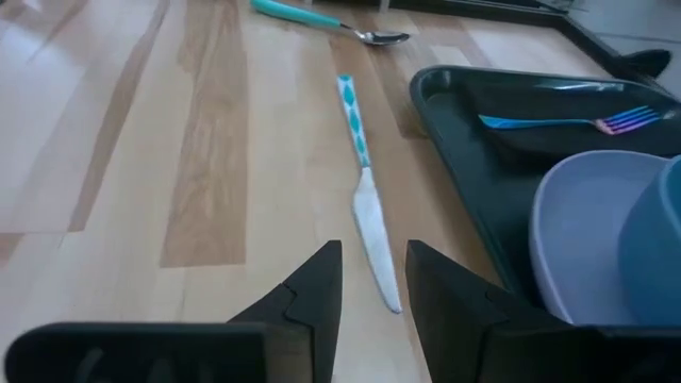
**Question:** What is the depth gap between the gripper fingertips and the knife @ (367, 202), along the approach direction only? A rough figure will do. Tell me briefly.
**Answer:** Something like 129mm.

